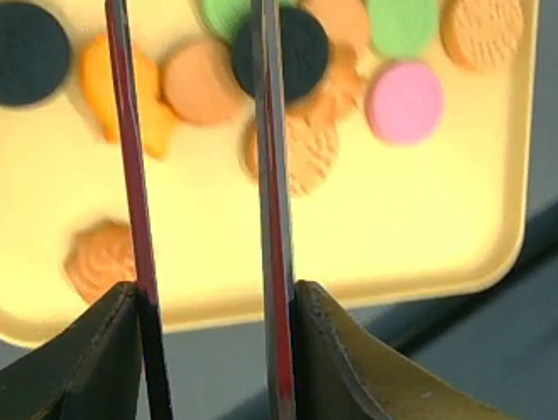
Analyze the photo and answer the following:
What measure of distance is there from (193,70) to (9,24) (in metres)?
0.08

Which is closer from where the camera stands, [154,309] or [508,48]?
[154,309]

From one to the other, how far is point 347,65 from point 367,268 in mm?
115

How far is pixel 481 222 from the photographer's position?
15.82 inches

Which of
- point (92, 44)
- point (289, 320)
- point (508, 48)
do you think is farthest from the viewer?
point (508, 48)

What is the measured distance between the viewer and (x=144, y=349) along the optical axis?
0.14 metres

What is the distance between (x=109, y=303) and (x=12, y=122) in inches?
7.52

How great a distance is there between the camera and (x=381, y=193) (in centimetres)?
37.1

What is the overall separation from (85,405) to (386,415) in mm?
39

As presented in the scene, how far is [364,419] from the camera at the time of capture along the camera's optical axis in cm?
8.0

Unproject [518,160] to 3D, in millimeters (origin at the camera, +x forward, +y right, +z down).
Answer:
(395, 137, -29)

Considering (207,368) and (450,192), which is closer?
(207,368)

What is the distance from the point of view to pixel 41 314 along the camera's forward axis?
0.31 meters

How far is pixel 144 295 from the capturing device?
13.9 centimetres

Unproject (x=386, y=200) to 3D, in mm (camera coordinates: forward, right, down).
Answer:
(374, 58, -5)

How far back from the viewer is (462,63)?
14.59 inches

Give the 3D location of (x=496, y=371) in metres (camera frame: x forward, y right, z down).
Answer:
(0.427, 0.135, 0.101)

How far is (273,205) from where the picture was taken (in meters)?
0.14

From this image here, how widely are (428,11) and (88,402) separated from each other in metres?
0.32

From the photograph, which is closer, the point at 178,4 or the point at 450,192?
the point at 178,4

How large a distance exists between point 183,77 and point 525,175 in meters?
0.21

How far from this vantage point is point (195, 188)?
1.074 ft

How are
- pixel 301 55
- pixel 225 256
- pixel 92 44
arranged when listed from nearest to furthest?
1. pixel 92 44
2. pixel 301 55
3. pixel 225 256
